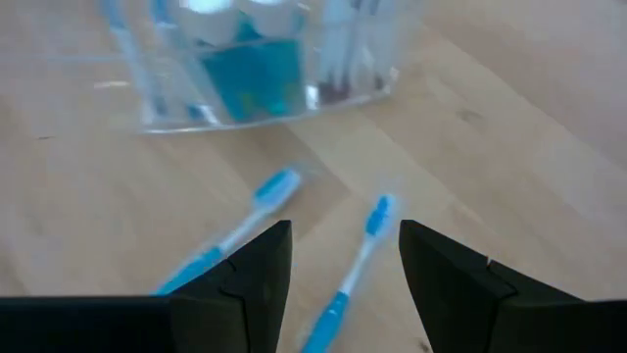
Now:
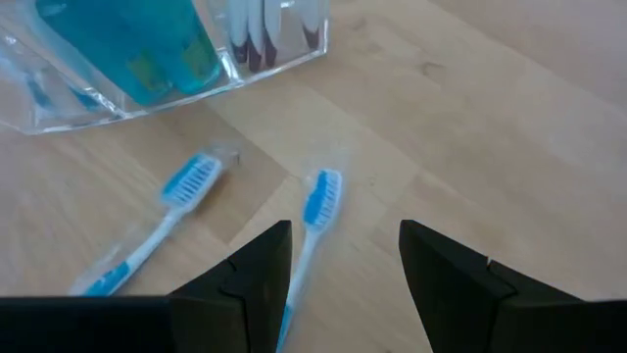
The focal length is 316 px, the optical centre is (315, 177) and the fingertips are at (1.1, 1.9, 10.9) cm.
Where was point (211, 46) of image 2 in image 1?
[299, 80]
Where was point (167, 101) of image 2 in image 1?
[255, 119]
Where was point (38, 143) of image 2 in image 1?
[145, 141]
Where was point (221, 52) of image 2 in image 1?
[308, 86]
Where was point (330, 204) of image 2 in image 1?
[386, 220]
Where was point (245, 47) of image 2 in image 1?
[327, 83]
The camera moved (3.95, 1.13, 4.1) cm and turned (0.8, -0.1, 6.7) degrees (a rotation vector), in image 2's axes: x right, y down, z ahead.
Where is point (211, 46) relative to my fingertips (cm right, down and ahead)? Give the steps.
Same point in image 1: (299, 80)
Lens distortion: small
Corrected for the turn = (299, 80) rotated by (-0.8, 0.1, -6.7) degrees = (289, 87)
Parallax in x = 289 − 211 = 78 px
Pixels from centre = 289 − 315 = -26 px
Depth = (focal length × move right − pixels from centre × move ahead) / parallax = (316 × 3.95 − (-26) × 4.1) / 78 = (1248.2 − (-106.6)) / 78 = 1354.8 / 78 = 17.4 cm
Right of the camera = (x − centre x) × depth / focal length = (211 − 315) × 17.4 / 316 = -5.7 cm
Down from the camera = (y − centre y) × depth / focal length = (46 − 177) × 17.4 / 316 = -7.2 cm
From the fingertips = (right, down, depth) − fingertips = (-5.7, -7.2, 17.4) − (1.1, 1.9, 10.9) = (-6.8, -9.1, 6.5) cm
Between the fingers? no
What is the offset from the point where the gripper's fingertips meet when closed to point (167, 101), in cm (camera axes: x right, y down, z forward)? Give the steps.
Same point in image 1: (255, 119)
Lens distortion: small
Corrected for the turn = (255, 119) rotated by (-0.8, 0.1, -6.7) degrees = (250, 131)
Parallax in x = 250 − 167 = 83 px
Pixels from centre = 250 − 315 = -65 px
Depth = (focal length × move right − pixels from centre × move ahead) / parallax = (316 × 3.95 − (-65) × 4.1) / 83 = (1248.2 − (-266.5)) / 83 = 1514.7 / 83 = 18.2 cm
Right of the camera = (x − centre x) × depth / focal length = (167 − 315) × 18.2 / 316 = -8.5 cm
Down from the camera = (y − centre y) × depth / focal length = (101 − 177) × 18.2 / 316 = -4.4 cm
From the fingertips = (right, down, depth) − fingertips = (-8.5, -4.4, 18.2) − (1.1, 1.9, 10.9) = (-9.6, -6.3, 7.3) cm
Between the fingers? no
